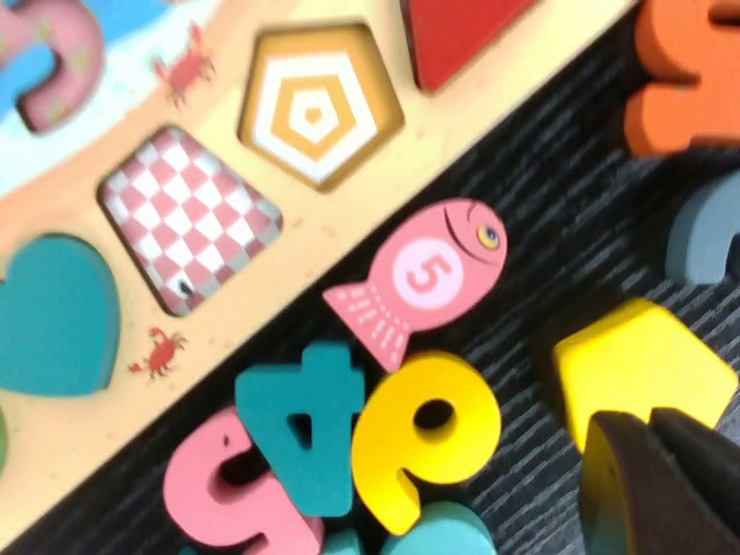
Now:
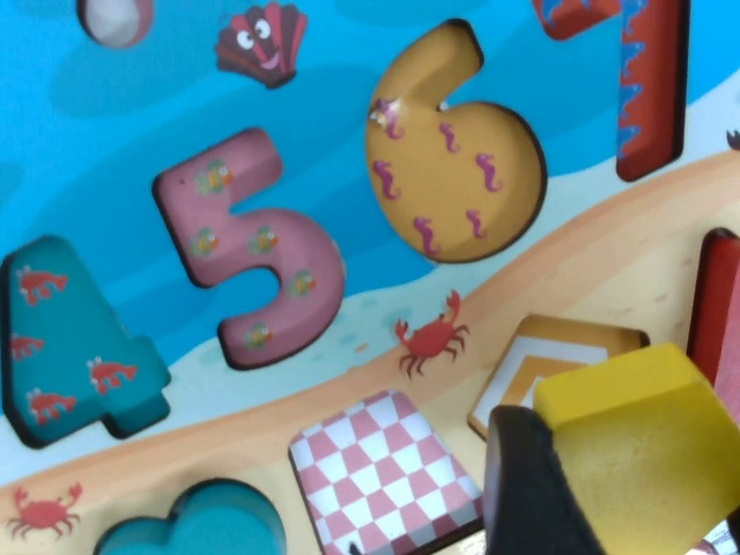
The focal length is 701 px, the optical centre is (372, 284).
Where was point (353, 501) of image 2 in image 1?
[171, 242]
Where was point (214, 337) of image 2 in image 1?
[15, 113]
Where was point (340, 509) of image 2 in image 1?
[162, 252]
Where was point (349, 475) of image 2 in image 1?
[162, 219]
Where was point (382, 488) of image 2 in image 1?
[193, 226]
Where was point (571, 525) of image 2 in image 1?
on the gripper
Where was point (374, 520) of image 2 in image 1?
[194, 257]
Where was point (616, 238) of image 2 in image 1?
out of view
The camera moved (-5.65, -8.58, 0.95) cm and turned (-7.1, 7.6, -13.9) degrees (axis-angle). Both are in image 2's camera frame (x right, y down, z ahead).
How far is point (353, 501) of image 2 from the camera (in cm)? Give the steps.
Match in image 1: (171, 242)
Lens distortion: small
With the camera's turn undone = (171, 242) rotated by (7.1, -7.6, 13.9) degrees = (90, 88)
Shift in y = 88 − 501 = -413 px
Pixels from centre = 88 − 284 = -196 px
Depth = (focal length × move down − pixels from centre × move ahead) ÷ shift = (701 × (-8.58) − (-196) × 0.95) ÷ (-413) = (-6014.58 − (-186.2)) ÷ (-413) = -5828.38 ÷ (-413) = 14.1 cm
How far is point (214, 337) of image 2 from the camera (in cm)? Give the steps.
Match in image 1: (15, 113)
Lens distortion: small
With the camera's turn undone = (15, 113) rotated by (7.1, -7.6, 13.9) degrees = (-61, -105)
Shift in y = -105 − 337 = -442 px
Pixels from centre = -105 − 284 = -389 px
Depth = (focal length × move down − pixels from centre × move ahead) ÷ shift = (701 × (-8.58) − (-389) × 0.95) ÷ (-442) = (-6014.58 − (-369.55)) ÷ (-442) = -5645.03 ÷ (-442) = 12.8 cm
